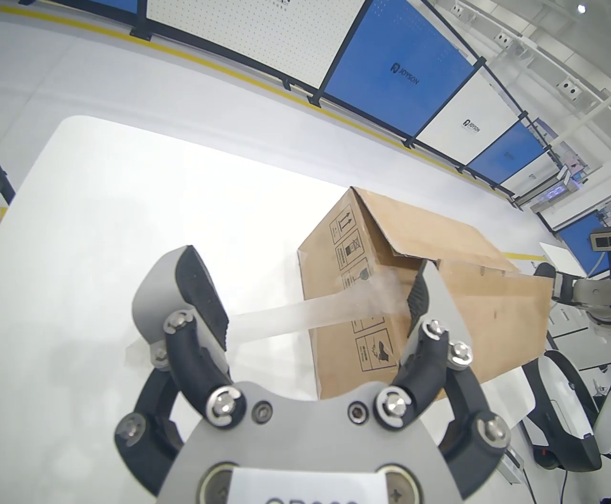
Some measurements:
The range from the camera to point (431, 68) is 2017 millimeters.
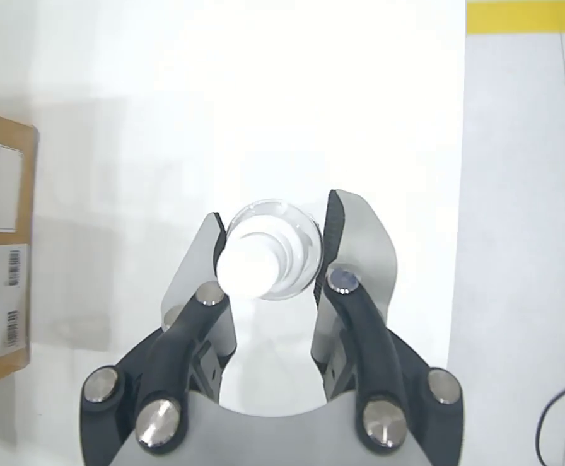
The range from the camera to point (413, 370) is 75 millimeters.
